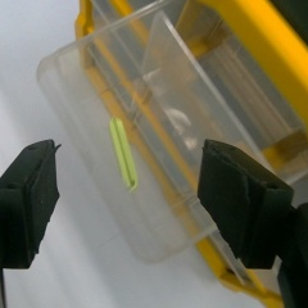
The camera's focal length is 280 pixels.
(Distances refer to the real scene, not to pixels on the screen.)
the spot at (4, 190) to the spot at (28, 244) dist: 1.7 cm.
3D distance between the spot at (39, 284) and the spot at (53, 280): 2.0 cm.
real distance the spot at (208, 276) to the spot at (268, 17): 37.5 cm.
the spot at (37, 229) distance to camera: 7.6 cm.
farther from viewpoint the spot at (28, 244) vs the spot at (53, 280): The spot at (53, 280).
